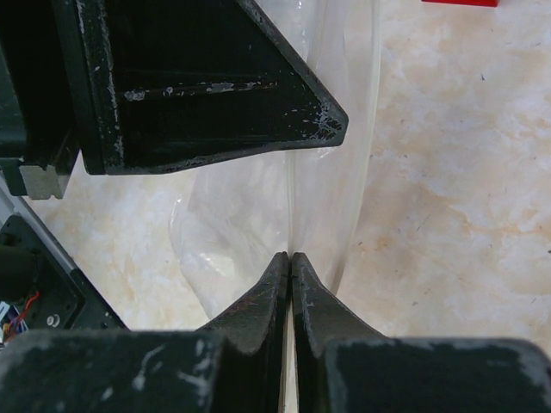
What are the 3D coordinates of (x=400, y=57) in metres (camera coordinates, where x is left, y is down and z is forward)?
(-0.109, -0.130, 0.318)

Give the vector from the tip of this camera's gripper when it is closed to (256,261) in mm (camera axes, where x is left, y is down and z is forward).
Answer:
(23, 26, 173)

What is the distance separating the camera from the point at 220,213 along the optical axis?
35.4 centimetres

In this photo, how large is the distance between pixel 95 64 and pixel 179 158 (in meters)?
0.034

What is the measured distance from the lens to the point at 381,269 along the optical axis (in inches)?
10.99

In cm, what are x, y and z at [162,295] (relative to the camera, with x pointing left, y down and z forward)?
(11.0, 8.7, 37.2)

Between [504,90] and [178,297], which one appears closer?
[504,90]

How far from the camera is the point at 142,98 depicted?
107mm

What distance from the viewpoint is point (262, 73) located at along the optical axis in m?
0.115

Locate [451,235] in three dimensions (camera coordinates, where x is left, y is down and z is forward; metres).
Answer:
(-0.128, 0.021, 0.261)

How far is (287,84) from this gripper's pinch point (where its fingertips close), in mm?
67

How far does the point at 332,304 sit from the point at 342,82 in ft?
0.881

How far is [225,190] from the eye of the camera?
1.169ft

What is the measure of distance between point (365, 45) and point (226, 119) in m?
0.261

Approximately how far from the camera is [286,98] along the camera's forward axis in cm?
12.2

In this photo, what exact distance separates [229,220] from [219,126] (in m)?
0.230

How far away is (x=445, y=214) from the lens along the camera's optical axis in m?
0.267

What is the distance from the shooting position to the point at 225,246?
344mm

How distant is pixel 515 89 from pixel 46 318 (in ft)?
1.668

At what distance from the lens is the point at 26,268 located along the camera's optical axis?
1.442 ft

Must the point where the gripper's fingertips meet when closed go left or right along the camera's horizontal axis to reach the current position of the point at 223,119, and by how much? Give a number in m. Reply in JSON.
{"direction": "left", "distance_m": 0.023}

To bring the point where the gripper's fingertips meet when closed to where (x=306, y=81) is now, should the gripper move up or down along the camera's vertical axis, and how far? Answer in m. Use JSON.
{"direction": "up", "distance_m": 0.062}

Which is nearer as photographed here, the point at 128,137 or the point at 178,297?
the point at 128,137

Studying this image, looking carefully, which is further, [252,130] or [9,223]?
[9,223]

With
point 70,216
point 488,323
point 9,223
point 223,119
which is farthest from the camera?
point 9,223

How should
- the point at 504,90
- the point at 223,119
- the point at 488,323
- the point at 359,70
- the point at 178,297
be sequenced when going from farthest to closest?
the point at 178,297, the point at 359,70, the point at 504,90, the point at 488,323, the point at 223,119

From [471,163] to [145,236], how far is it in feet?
1.056
